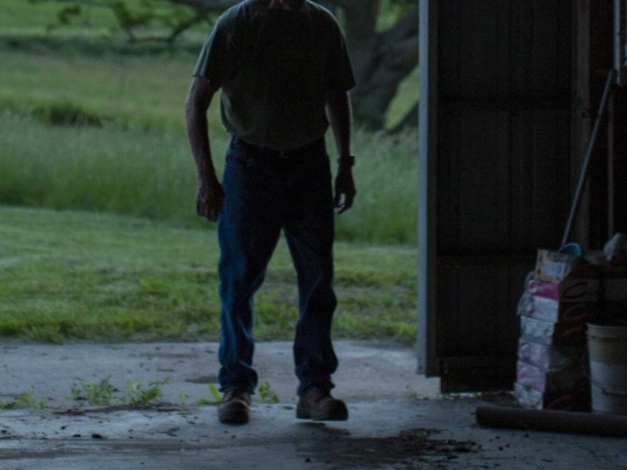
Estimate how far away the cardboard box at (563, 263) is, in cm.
491.8
